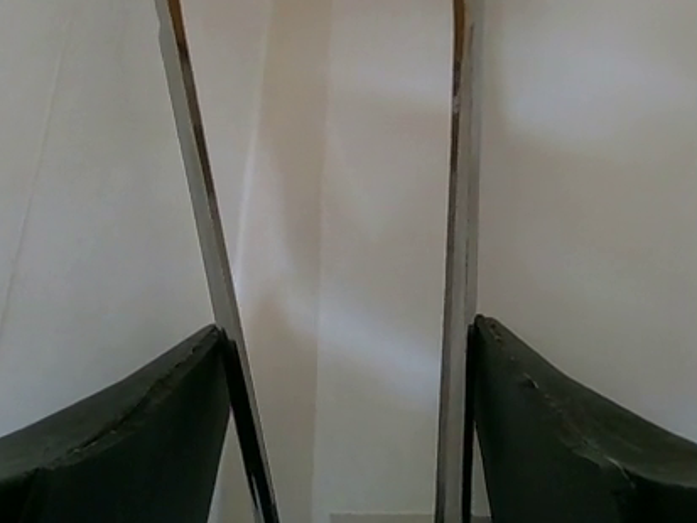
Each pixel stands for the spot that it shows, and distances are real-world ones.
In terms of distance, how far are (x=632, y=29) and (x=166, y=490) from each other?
15.6cm

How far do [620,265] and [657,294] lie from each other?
12 millimetres

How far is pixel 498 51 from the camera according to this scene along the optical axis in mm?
194

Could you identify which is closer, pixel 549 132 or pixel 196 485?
pixel 196 485

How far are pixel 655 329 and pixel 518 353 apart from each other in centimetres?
5.9

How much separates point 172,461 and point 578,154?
128 mm

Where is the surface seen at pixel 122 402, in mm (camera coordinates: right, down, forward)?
(-33, 21, 100)

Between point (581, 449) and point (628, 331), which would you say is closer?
point (581, 449)

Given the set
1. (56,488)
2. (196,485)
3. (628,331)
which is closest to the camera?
(56,488)

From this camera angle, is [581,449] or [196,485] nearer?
[581,449]

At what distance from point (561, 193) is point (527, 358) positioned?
2.96 inches

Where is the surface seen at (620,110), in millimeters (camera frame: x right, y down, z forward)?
(71, -40, 171)

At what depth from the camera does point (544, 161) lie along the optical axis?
7.17 inches

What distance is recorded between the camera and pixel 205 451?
0.126 metres

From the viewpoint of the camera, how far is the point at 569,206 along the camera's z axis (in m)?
0.176

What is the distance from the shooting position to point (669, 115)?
0.163 metres

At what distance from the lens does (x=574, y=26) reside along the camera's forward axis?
0.596 feet

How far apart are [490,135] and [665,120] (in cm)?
4.9

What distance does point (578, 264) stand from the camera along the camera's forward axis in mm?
173

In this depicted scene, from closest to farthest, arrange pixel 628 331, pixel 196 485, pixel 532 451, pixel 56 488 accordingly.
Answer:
pixel 56 488
pixel 532 451
pixel 196 485
pixel 628 331

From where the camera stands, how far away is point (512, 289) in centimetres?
18.3

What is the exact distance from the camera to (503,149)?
19.1 centimetres

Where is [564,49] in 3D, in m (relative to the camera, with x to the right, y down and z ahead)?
(0.060, -0.059, 0.182)
